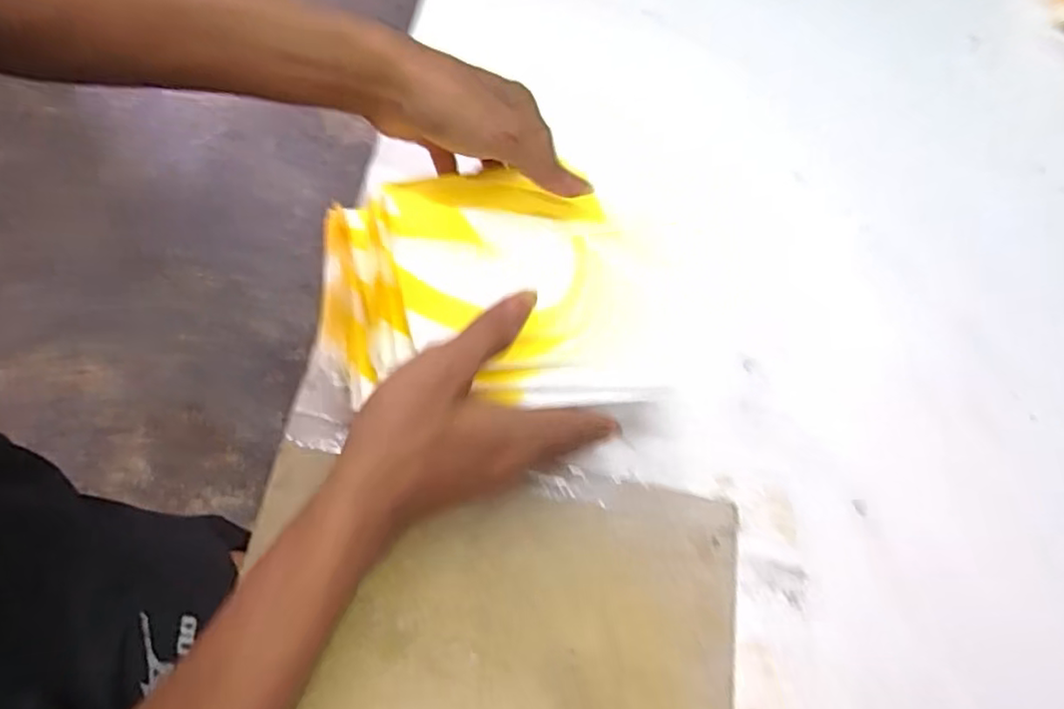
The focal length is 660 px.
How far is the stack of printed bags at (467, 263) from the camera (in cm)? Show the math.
Opposite edges: (322, 286), (658, 286)
Actual size ≈ 19.7 cm
Size in the image = 658 − 322 = 336 px
Depth = focal length × actual size ÷ size in the image = 660 × 19.7 ÷ 336 = 38.7 cm
